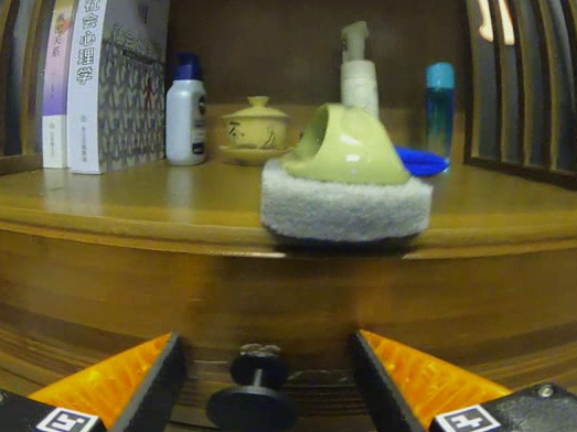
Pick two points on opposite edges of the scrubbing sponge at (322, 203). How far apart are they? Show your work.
Physical size ~ 7.1 cm
Opposite edges: (262, 195), (428, 218)
Apparent size = sqrt((428 - 262)**2 + (218 - 195)**2) = 168 px
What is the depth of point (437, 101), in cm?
37.1
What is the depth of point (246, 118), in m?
0.36
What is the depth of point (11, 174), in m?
0.28
